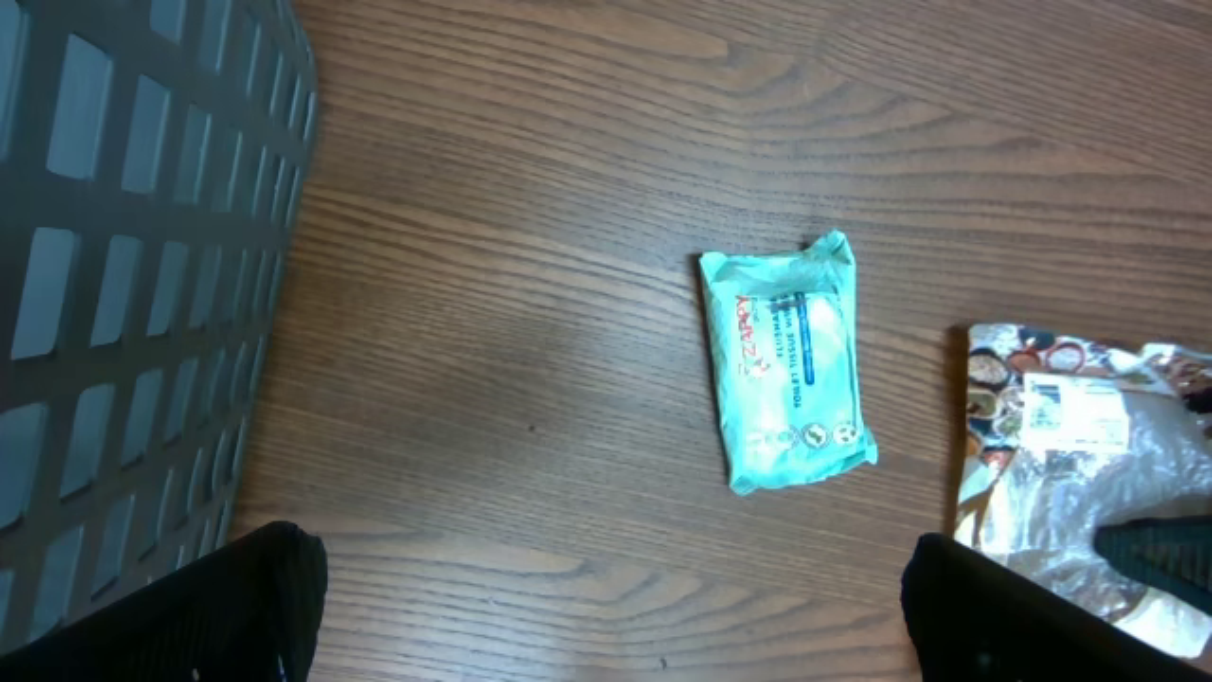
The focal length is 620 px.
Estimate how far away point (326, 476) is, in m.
0.32
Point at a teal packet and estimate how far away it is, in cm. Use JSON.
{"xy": [781, 296], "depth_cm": 31.0}
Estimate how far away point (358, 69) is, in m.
0.30
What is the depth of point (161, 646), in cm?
6.6
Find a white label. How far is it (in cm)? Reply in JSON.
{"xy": [1074, 415], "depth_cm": 33.9}
